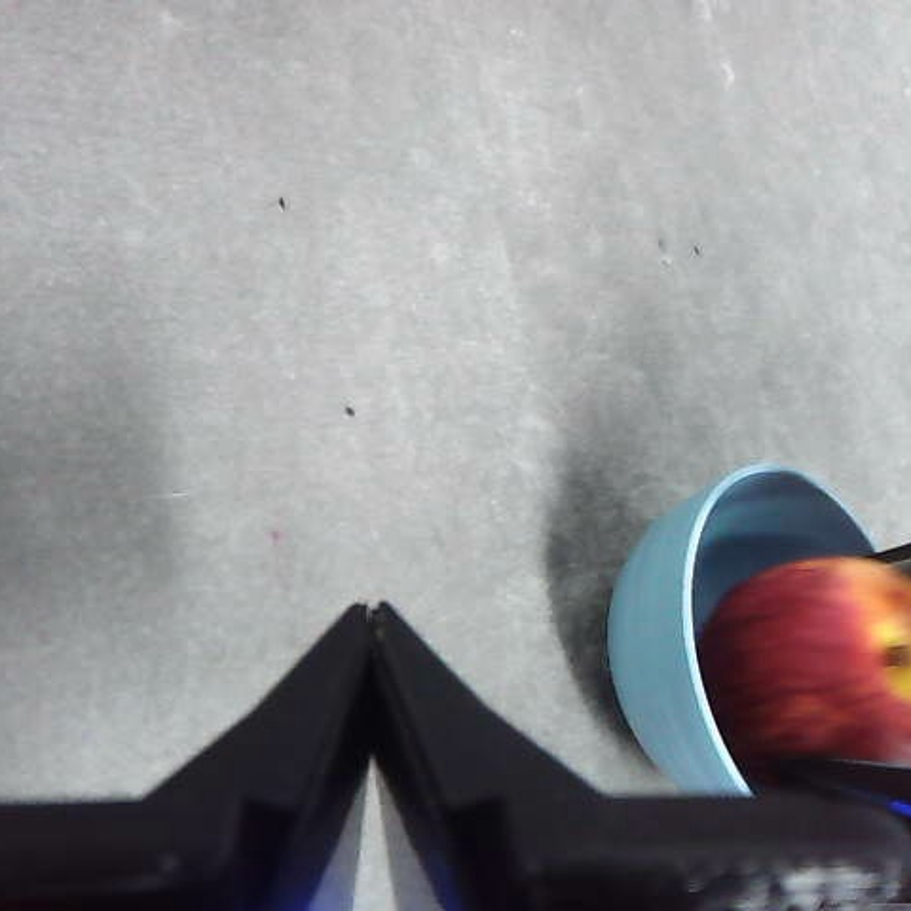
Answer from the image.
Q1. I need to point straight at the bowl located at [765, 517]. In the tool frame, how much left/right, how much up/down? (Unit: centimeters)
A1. 14.2 cm to the right; 5.9 cm down

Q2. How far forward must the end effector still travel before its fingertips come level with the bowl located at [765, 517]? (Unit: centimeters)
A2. ~18.0 cm

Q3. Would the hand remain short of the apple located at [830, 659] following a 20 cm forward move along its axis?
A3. nope

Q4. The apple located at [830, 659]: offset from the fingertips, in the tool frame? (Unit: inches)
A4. 5.2 in to the right; 2.8 in down; 4.2 in forward

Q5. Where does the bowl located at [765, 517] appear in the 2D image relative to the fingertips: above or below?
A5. above

